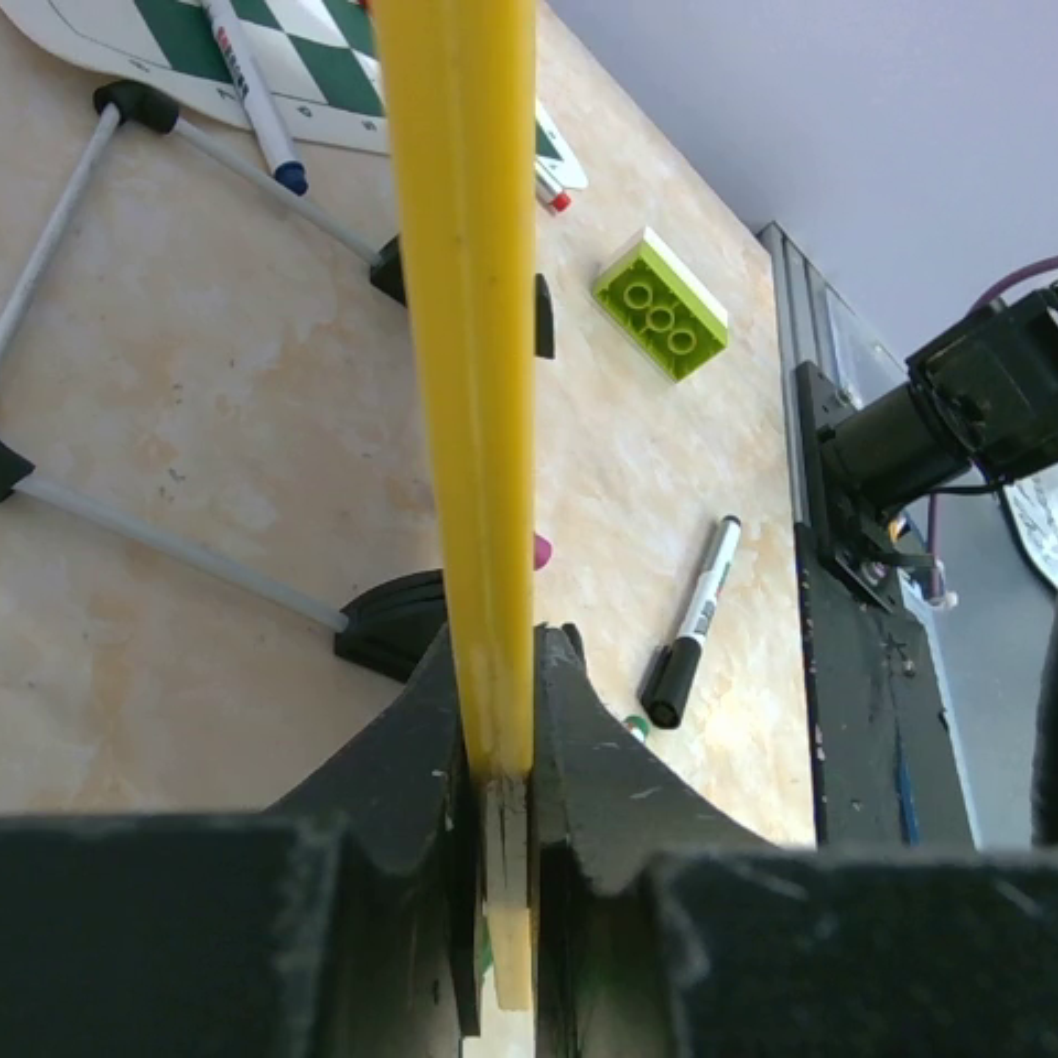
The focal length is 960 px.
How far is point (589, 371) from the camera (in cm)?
42.1
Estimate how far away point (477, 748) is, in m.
0.094
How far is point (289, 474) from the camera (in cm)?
25.8
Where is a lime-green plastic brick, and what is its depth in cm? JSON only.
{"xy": [660, 303], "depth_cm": 46.6}
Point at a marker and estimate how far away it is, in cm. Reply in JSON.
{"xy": [270, 148], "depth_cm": 31.5}
